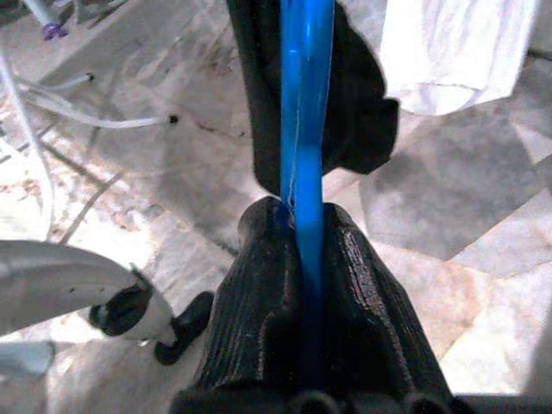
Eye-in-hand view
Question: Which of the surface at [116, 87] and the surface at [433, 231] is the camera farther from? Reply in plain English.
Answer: The surface at [116, 87], it's more distant.

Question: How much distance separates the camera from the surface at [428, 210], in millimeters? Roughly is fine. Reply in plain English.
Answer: Maybe 851 mm.

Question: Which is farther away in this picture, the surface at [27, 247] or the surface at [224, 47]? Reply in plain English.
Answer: The surface at [224, 47] is deeper.

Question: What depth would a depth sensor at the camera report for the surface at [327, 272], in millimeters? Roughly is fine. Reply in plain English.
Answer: The depth is 68 mm.

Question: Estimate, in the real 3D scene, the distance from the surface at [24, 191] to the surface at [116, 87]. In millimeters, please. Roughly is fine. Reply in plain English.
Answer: ~463 mm

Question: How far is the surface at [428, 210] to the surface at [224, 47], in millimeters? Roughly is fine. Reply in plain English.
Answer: Roughly 906 mm.

